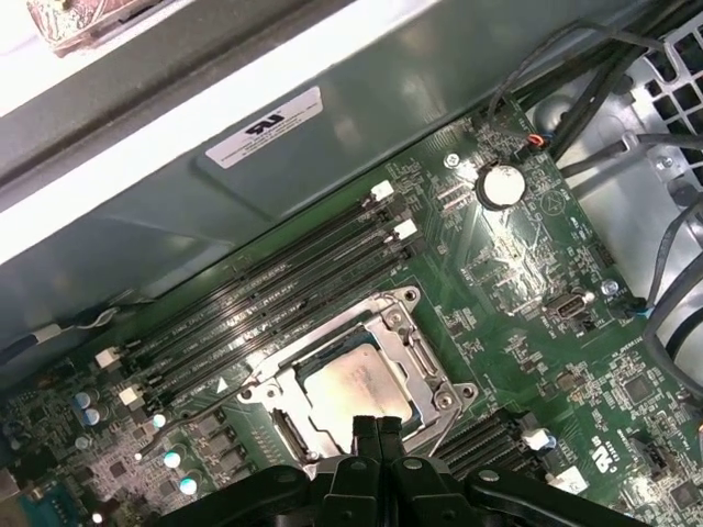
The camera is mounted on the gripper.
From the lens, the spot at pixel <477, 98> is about 8.2 in away.
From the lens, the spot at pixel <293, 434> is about 8.4 in away.
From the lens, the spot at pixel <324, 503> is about 3.6 in away.
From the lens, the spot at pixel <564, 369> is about 8.5 in away.
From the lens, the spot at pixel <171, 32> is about 2.5 in away.
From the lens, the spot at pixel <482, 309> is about 8.5 in away.
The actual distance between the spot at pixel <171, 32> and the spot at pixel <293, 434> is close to 7.4 in.
